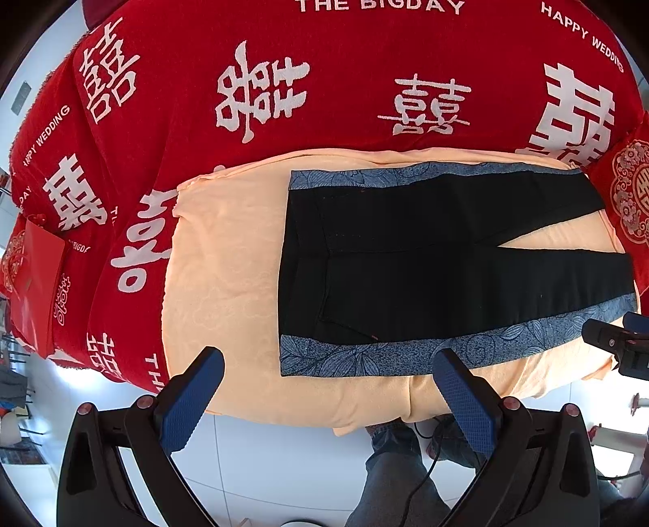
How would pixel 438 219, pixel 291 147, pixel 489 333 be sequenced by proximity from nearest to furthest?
pixel 489 333, pixel 438 219, pixel 291 147

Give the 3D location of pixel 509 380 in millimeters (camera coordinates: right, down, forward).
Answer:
(299, 170, 303)

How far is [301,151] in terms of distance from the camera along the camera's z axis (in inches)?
19.30

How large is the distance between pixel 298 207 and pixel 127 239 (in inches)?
18.52

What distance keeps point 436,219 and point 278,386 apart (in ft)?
1.225

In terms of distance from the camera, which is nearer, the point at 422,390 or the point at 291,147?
the point at 422,390

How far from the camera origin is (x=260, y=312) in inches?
14.97

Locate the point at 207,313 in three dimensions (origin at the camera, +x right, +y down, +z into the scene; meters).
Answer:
(-0.202, 0.064, 0.390)

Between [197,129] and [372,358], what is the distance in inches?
21.35

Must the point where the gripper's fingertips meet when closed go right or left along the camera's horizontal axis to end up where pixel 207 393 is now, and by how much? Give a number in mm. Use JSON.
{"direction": "left", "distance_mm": 52}

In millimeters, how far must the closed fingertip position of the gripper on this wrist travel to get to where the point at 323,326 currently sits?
219

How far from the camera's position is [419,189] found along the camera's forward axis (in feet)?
1.395

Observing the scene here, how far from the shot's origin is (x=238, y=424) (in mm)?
771

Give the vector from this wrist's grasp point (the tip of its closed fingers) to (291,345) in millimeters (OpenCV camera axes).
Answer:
(-49, 62, 207)

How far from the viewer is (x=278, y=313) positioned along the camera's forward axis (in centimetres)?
36.2

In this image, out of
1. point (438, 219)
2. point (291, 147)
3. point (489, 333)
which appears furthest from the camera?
point (291, 147)

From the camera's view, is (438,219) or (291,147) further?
(291,147)

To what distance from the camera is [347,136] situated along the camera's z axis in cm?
45.5

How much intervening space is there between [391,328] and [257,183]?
38.8 centimetres

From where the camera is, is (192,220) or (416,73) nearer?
(416,73)

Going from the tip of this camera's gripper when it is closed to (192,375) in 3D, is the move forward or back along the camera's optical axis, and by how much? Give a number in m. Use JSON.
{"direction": "back", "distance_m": 0.045}

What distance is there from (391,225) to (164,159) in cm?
52.0

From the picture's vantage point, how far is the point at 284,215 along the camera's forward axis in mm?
443

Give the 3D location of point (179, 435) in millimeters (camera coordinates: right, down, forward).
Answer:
(-54, 58, 65)

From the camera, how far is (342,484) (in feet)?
2.183

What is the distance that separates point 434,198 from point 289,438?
847 mm

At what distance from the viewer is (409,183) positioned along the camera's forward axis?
1.436 feet
